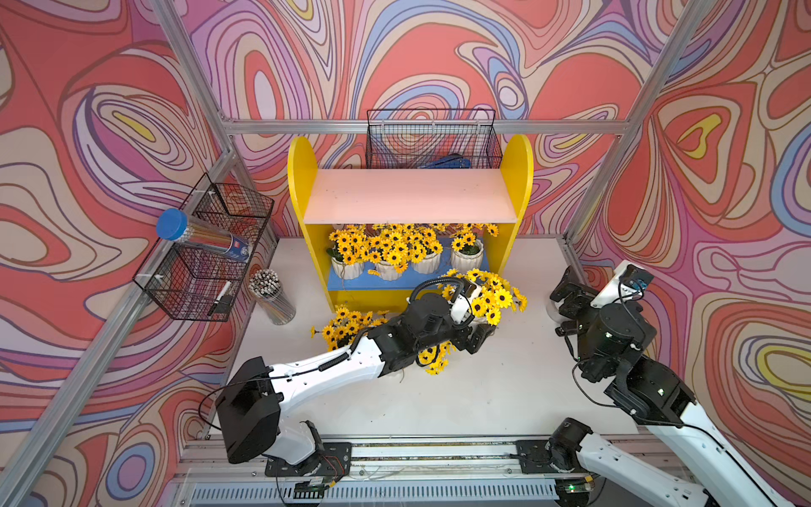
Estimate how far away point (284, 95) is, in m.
0.862
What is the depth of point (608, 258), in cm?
103.2
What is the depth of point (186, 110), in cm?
78.8
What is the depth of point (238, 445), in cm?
41.8
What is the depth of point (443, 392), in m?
0.847
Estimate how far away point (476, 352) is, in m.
0.658
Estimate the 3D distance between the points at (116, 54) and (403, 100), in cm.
62.2
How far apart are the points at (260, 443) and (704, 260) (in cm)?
94.9
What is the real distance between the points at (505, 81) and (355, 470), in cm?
107.2
